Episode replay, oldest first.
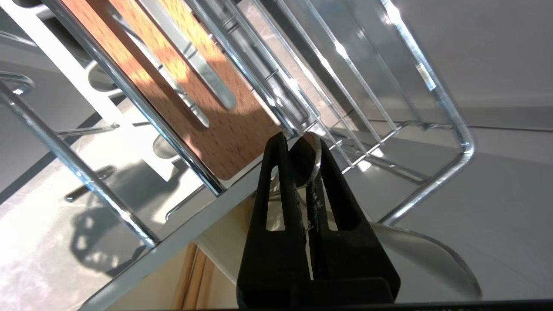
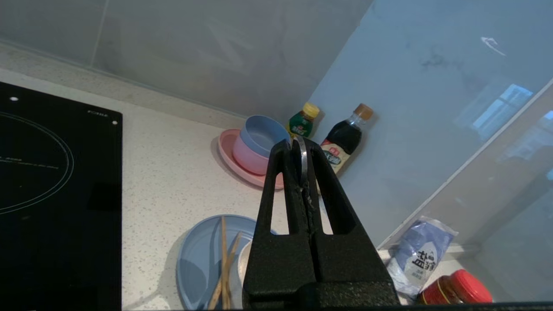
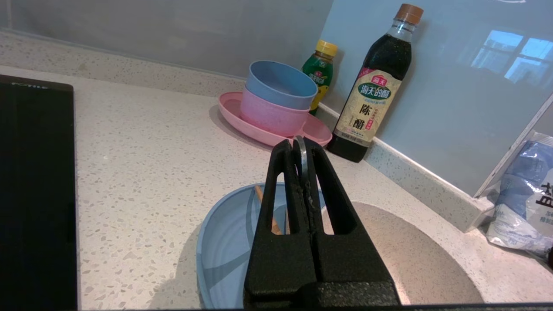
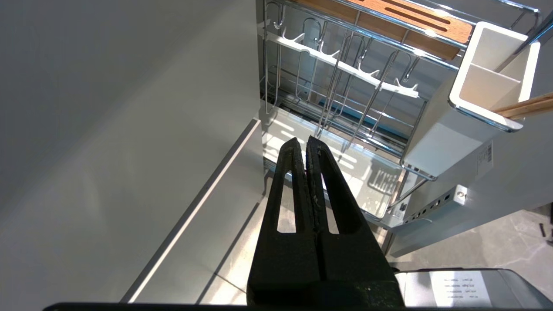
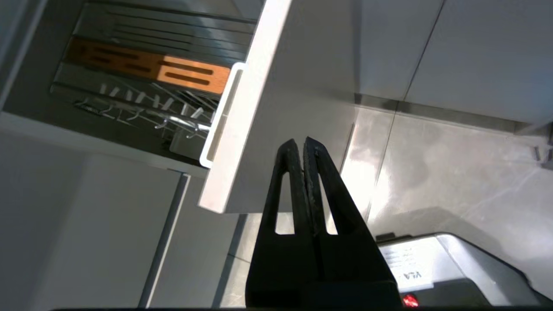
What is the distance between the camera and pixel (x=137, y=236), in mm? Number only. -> 499
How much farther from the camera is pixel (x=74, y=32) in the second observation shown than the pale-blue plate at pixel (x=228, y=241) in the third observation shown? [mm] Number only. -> 303
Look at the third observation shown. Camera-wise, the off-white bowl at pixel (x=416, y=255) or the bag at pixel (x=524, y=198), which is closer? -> off-white bowl
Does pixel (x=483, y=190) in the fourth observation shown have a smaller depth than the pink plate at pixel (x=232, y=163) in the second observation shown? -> yes
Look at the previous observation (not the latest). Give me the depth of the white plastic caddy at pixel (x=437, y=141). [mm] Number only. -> 382
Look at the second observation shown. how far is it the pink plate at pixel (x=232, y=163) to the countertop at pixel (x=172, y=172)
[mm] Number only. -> 127
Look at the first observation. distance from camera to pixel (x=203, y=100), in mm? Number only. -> 173
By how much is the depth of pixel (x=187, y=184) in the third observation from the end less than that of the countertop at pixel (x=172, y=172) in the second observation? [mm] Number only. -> 226
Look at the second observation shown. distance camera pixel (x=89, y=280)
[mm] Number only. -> 292
